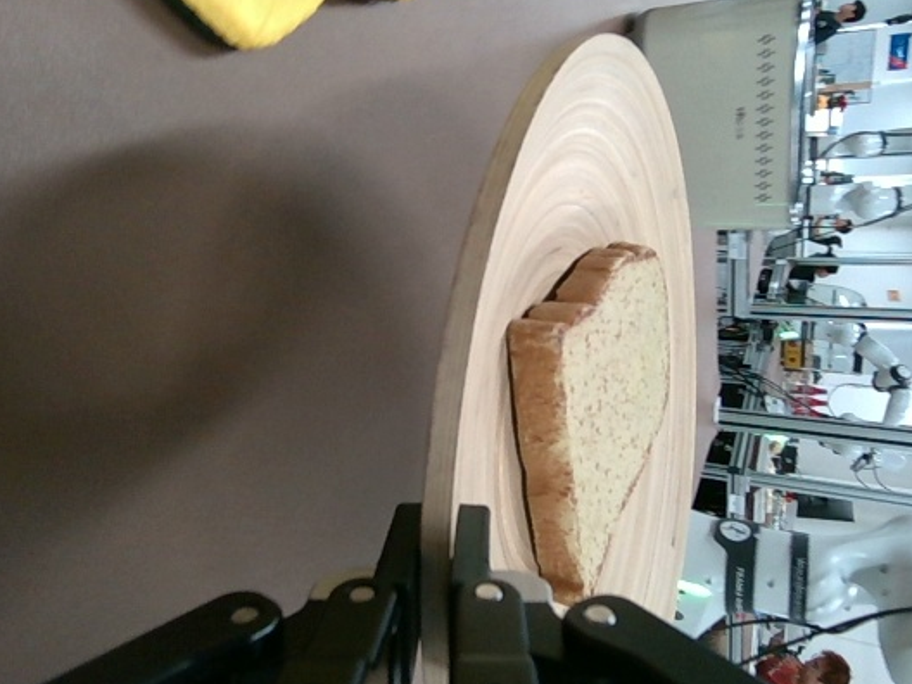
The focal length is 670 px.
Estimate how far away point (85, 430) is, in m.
0.21
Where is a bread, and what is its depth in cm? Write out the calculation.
Pixel: (608, 377)
Endpoints: (583, 256), (599, 572)
Size in the image = √((599 − 583)² + (572 − 256)²) = 316 px
Physical size ≈ 12.1 cm
Depth = focal length × physical size / size in the image = 670 × 12.1 / 316 = 25.7 cm
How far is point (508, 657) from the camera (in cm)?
9.7
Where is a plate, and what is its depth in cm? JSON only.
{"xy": [579, 190], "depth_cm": 25.3}
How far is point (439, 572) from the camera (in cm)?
13.9
